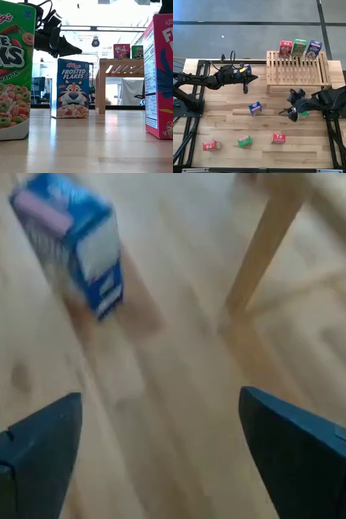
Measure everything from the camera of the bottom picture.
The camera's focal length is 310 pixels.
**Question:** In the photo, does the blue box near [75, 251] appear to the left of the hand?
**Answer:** yes

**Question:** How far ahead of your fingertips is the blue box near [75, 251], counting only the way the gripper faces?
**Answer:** 142 millimeters

